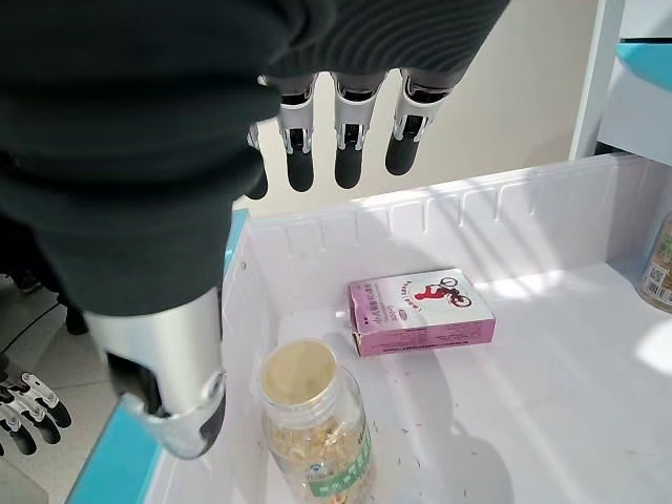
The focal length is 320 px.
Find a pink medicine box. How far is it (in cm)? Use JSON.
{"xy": [420, 312], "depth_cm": 26.9}
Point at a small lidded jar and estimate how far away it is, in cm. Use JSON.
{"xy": [314, 420], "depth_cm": 14.7}
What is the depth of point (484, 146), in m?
0.536
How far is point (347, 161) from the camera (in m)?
0.150
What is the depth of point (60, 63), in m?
0.038
